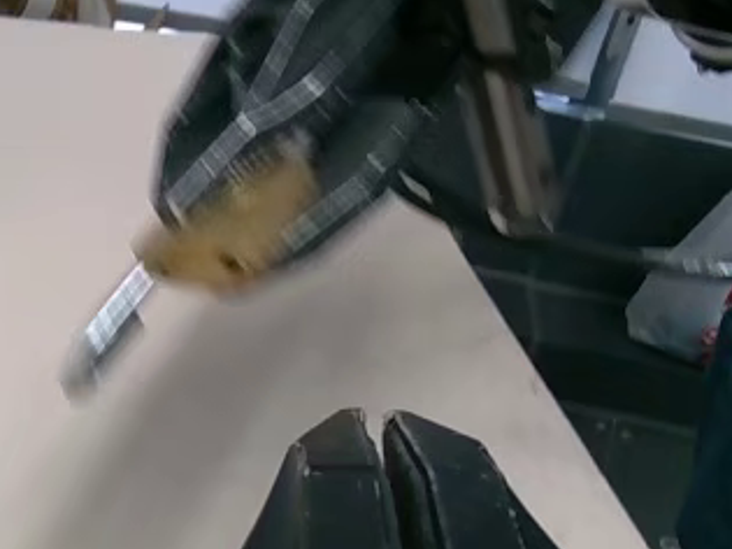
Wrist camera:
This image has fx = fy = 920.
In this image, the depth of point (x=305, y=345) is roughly 0.361 m.
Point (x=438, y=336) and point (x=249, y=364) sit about 0.084 m from each other.
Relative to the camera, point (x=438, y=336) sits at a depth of 0.385 m.
